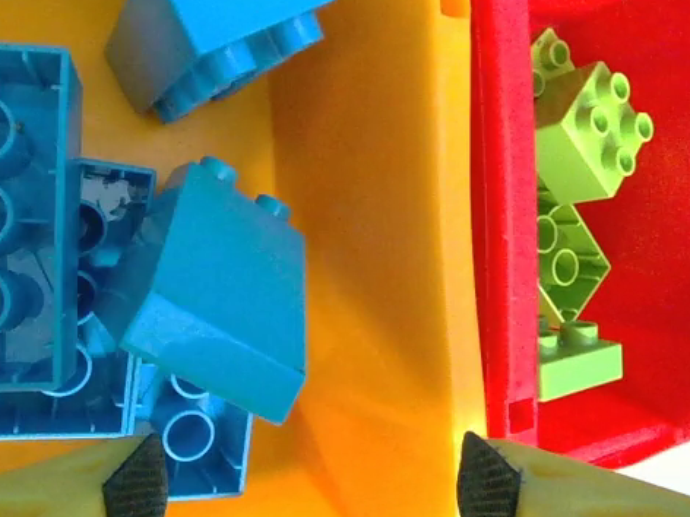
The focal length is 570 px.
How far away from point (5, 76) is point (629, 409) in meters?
0.213

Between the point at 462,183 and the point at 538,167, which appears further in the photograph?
the point at 538,167

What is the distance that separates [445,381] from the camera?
0.366 ft

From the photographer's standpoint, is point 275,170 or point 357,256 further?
point 275,170

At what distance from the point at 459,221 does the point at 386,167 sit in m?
0.019

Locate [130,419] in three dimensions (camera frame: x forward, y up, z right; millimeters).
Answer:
(130, -38, -50)

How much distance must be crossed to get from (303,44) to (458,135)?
34 mm

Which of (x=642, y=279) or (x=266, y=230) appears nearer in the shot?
(x=266, y=230)

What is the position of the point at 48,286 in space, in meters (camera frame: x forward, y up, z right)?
(0.117, -0.006, -0.063)

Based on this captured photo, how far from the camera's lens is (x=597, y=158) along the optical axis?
17.8 centimetres

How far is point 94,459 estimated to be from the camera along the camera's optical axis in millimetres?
77

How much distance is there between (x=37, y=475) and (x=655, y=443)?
7.73 inches

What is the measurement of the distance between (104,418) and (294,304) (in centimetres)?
5.9

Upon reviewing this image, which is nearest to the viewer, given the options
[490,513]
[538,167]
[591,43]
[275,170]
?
[490,513]

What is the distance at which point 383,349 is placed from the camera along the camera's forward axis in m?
0.127

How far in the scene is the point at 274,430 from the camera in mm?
169

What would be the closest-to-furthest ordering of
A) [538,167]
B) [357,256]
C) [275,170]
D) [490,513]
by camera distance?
[490,513], [357,256], [275,170], [538,167]

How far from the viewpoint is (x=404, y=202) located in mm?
114

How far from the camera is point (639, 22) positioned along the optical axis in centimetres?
19.3

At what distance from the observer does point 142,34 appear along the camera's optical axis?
112 millimetres

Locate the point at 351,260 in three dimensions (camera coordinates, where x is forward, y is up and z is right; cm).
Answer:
(13.4, -0.1, 0.1)

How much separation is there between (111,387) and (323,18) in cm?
10.0

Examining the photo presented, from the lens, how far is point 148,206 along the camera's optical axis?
129 mm
